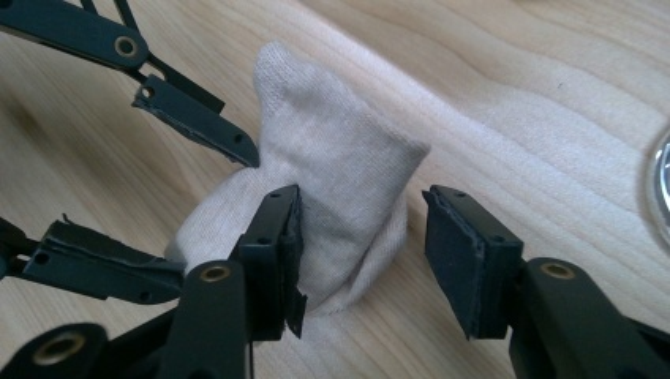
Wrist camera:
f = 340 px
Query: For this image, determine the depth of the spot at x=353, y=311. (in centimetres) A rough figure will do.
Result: About 12 cm.
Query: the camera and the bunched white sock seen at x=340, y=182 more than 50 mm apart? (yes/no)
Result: yes
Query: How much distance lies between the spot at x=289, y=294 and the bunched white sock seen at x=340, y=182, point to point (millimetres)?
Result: Straight line: 27 mm.
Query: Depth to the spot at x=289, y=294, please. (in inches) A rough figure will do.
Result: Its depth is about 3 in.
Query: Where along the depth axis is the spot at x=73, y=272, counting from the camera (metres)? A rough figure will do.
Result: The camera is 0.09 m from the spot at x=73, y=272.
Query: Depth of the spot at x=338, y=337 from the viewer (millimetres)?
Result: Somewhere near 119 mm.
